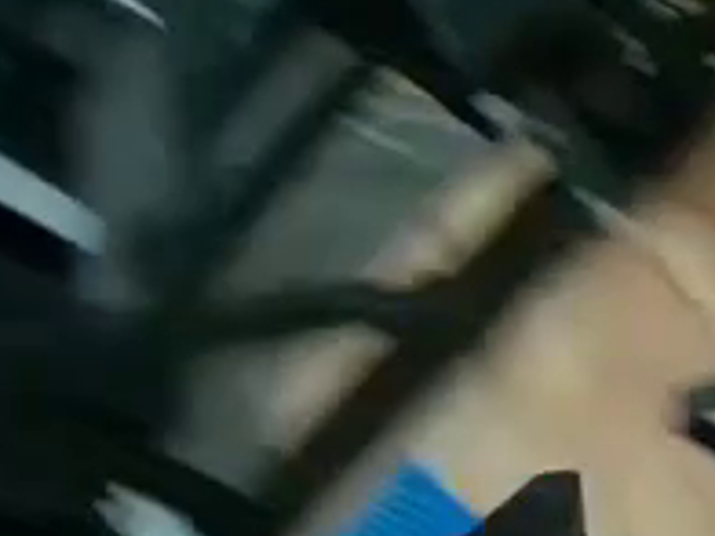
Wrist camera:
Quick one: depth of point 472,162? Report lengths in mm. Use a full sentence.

Along the camera's viewing axis, point 472,162 is 847 mm out.

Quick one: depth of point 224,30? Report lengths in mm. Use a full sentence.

Along the camera's viewing axis, point 224,30 is 1232 mm out.

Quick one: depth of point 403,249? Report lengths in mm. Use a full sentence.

Along the camera's viewing axis, point 403,249 is 873 mm out.

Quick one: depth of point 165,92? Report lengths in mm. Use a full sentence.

Along the camera's viewing axis, point 165,92 is 1307 mm out.

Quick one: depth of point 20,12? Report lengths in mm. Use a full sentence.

Along the camera's viewing axis, point 20,12 is 3729 mm out.

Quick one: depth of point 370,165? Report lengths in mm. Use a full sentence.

Along the camera's viewing axis, point 370,165 is 1104 mm out.

